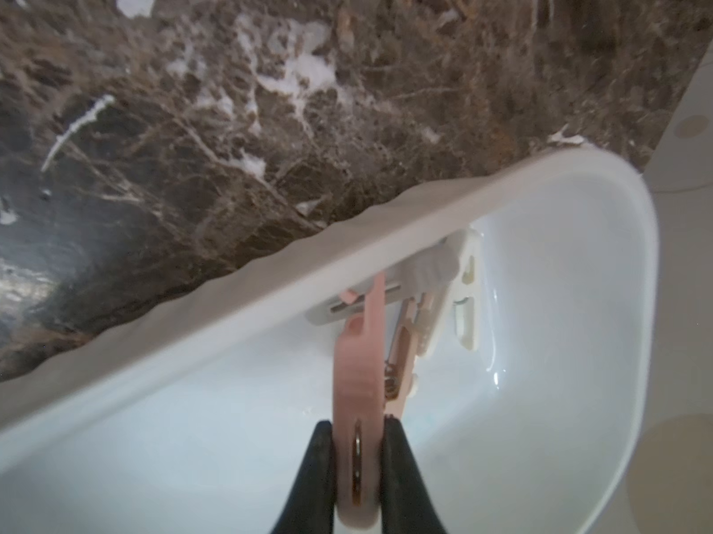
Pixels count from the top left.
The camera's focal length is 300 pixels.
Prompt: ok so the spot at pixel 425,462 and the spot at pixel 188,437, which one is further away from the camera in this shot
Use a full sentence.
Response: Comparing the spot at pixel 188,437 and the spot at pixel 425,462, the more distant object is the spot at pixel 425,462.

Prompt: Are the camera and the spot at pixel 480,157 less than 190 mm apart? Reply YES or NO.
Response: YES

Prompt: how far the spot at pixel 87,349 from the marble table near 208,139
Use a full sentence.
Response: The marble table near 208,139 lies at a distance from the spot at pixel 87,349 of about 72 mm.

